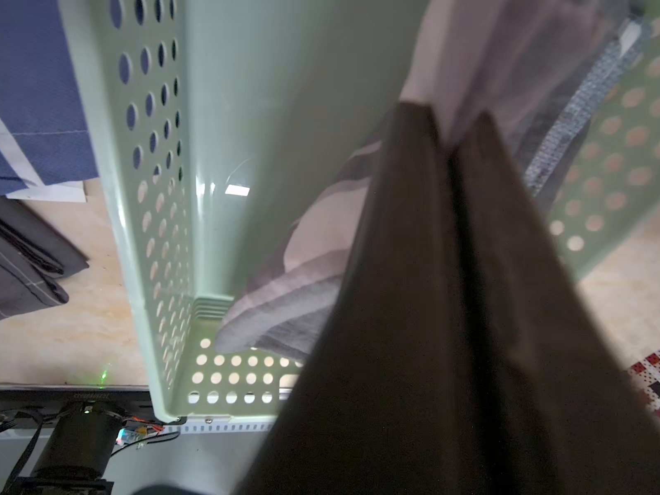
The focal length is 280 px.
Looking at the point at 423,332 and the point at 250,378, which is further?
the point at 250,378

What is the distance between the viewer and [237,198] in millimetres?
193

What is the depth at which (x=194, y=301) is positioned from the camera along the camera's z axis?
0.729ft

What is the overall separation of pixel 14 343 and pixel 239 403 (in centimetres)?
22.6

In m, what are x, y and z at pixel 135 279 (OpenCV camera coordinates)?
(-0.090, 0.014, 0.127)

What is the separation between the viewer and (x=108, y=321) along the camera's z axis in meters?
0.250

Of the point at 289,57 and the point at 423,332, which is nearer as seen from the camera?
the point at 423,332

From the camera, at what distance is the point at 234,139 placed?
17.0 centimetres

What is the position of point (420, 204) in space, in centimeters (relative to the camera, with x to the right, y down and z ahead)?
(2.1, -0.9, 6.6)

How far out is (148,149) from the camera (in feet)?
0.384

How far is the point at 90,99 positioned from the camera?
0.083 metres

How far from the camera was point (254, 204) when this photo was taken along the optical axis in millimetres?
197

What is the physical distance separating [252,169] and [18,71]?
0.420 feet

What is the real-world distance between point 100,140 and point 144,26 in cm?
4.5

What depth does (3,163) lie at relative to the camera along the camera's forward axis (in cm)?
16.2

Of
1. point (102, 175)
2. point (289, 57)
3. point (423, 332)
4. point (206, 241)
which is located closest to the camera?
point (423, 332)

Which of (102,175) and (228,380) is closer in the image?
(102,175)

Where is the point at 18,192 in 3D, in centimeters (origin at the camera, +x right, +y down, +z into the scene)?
(-19.6, -3.3, 16.9)

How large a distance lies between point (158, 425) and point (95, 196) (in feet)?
1.099

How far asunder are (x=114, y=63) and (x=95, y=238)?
0.513 ft

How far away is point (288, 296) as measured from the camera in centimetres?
11.2

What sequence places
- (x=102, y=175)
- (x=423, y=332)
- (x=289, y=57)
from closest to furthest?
(x=423, y=332) → (x=102, y=175) → (x=289, y=57)

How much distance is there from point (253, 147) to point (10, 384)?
1.225 feet
